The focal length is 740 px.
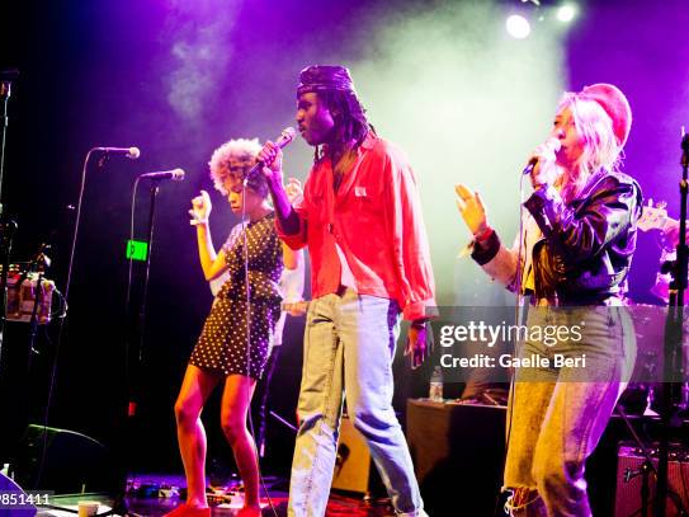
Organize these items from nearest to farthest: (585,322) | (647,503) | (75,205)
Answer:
(585,322)
(647,503)
(75,205)

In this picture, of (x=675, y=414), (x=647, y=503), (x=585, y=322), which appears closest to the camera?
(x=585, y=322)

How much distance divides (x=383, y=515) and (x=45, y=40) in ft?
15.9

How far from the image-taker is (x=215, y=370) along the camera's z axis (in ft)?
14.6

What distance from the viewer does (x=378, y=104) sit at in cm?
784

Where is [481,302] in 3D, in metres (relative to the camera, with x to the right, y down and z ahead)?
(1.52, 0.49, 8.21)

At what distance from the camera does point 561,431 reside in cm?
284

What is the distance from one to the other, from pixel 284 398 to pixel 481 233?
4784mm

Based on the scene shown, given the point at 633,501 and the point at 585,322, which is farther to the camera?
the point at 633,501

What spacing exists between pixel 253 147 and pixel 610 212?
2955mm

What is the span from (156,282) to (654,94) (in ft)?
17.3

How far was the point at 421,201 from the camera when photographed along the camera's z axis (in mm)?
8028

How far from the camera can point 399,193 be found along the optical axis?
11.0 feet

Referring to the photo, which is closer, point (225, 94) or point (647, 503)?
point (647, 503)

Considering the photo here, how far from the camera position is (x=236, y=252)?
4698 mm

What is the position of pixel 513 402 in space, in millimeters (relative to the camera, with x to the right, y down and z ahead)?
(742, 631, 3259)

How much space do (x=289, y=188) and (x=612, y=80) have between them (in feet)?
13.7

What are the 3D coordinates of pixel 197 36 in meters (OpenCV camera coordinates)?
(-1.44, -2.18, 7.31)

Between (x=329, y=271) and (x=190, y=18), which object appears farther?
(x=190, y=18)

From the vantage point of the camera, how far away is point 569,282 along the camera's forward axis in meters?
2.96

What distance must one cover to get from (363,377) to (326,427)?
28 cm

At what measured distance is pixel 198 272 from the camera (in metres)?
7.57

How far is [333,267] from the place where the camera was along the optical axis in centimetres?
331
